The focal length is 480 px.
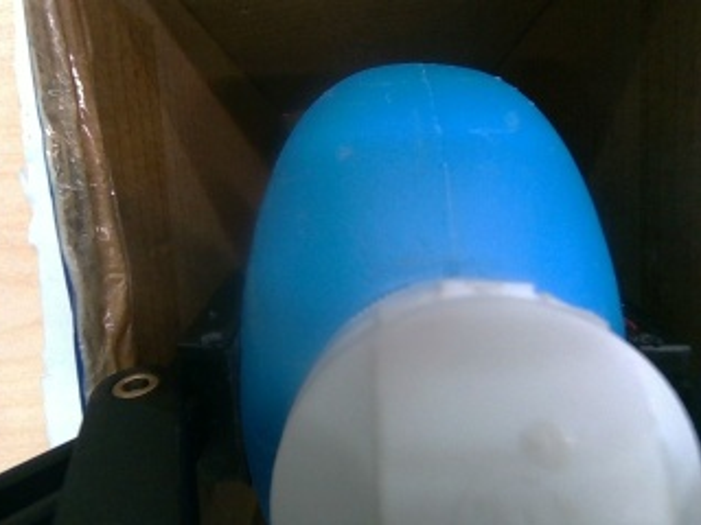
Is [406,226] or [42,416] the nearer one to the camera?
[406,226]

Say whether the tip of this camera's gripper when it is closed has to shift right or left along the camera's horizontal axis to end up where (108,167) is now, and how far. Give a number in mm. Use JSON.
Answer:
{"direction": "left", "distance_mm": 47}

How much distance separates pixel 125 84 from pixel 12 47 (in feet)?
0.763

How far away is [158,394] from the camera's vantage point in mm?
71

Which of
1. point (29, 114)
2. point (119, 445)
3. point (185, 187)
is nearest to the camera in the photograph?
point (119, 445)

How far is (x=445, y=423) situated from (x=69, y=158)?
0.062 metres

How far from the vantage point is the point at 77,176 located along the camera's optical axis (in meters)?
0.068

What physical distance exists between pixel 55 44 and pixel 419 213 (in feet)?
0.183

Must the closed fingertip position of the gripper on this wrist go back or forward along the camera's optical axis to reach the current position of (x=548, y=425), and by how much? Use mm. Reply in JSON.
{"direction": "back", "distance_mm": 58}

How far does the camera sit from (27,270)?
9.92 inches

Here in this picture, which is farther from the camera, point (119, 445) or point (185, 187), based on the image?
point (185, 187)

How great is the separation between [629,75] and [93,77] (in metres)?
0.089

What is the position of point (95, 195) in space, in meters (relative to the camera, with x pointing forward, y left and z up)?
(0.066, 0.035, 0.009)

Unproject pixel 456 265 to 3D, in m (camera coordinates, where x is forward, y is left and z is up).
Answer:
(0.073, -0.016, -0.001)

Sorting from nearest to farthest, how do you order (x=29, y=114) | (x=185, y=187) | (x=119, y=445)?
(x=119, y=445)
(x=185, y=187)
(x=29, y=114)

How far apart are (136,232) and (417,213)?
0.044 metres

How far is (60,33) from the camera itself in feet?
0.211

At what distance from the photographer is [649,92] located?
0.084 metres

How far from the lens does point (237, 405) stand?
80mm

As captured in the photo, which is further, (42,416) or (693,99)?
(42,416)

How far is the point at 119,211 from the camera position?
0.227 feet

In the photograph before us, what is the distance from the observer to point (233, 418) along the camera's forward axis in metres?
0.080

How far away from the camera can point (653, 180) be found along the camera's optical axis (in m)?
0.079

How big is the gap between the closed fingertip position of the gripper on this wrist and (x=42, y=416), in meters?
0.242

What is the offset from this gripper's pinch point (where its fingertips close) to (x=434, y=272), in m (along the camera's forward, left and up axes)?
(-0.041, -0.001, 0.006)

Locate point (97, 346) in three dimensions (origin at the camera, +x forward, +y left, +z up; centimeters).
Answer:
(7.1, 3.8, -1.3)
